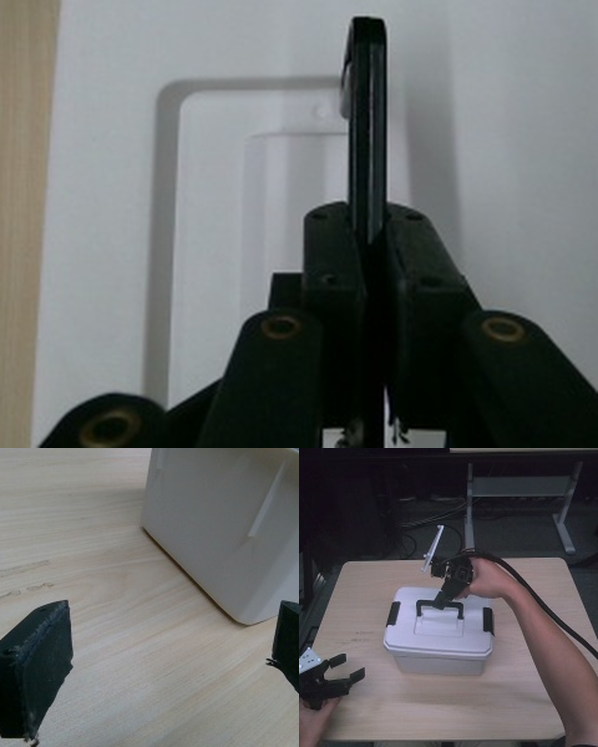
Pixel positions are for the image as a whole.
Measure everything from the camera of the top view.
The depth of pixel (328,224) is 9.7 centimetres.
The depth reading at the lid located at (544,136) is 11.8 centimetres.
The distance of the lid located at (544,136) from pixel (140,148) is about 10.1 centimetres.
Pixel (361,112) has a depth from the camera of 9.1 centimetres.
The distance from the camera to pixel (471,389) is 6.6 centimetres.
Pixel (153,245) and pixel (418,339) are 8.3 centimetres apart.
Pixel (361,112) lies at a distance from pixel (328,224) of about 2.2 centimetres.
